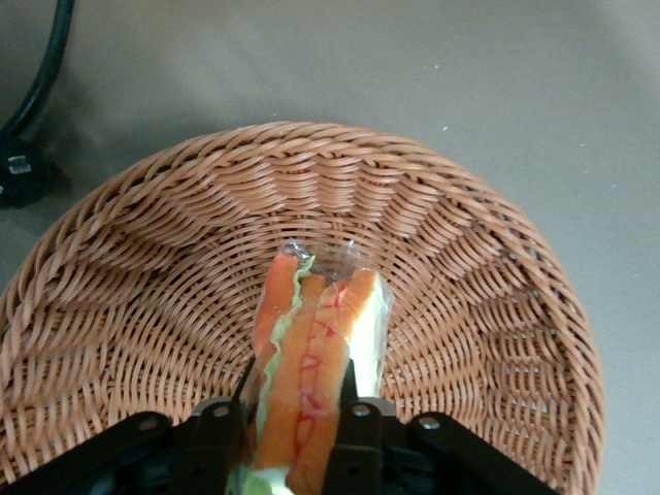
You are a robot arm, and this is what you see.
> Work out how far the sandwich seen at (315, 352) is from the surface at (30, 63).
21.7 cm
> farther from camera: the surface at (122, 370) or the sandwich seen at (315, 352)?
The surface at (122, 370)
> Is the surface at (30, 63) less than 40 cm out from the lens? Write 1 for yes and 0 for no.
1
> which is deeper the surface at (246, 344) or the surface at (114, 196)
The surface at (246, 344)
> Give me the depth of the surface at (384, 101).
23.3 cm
